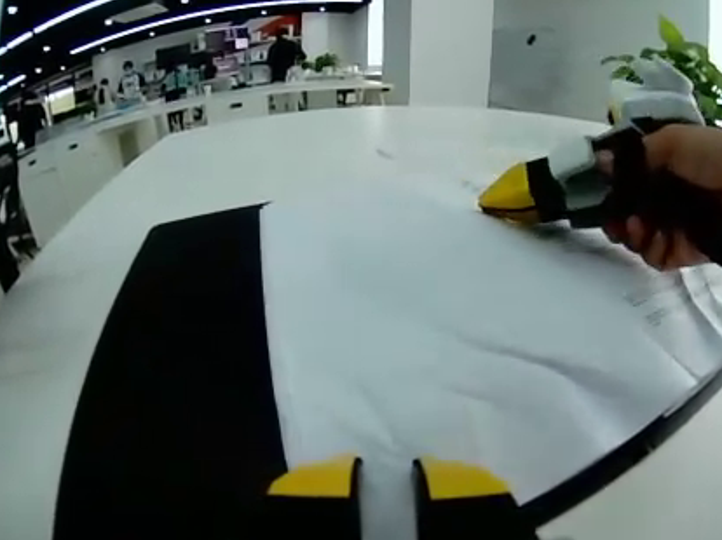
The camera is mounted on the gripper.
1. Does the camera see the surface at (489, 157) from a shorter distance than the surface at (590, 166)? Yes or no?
No.
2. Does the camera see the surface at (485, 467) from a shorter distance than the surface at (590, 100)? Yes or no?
Yes.
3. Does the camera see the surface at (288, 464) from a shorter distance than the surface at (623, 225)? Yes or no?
Yes.
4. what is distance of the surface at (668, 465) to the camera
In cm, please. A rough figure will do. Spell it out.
Ten centimetres.
